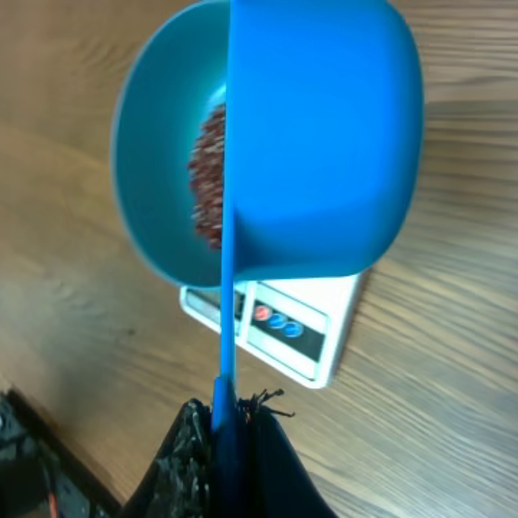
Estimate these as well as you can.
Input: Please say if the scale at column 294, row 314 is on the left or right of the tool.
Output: The scale at column 294, row 314? right.
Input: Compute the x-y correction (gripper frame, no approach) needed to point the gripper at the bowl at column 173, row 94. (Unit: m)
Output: You'd move 0.050 m left and 0.039 m up.
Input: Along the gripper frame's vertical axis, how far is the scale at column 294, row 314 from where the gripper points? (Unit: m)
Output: You'd move 0.106 m down.
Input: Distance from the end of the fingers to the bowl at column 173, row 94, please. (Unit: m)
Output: 0.284 m away.
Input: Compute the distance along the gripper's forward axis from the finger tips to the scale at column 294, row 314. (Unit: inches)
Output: About 8.6 in along the axis.
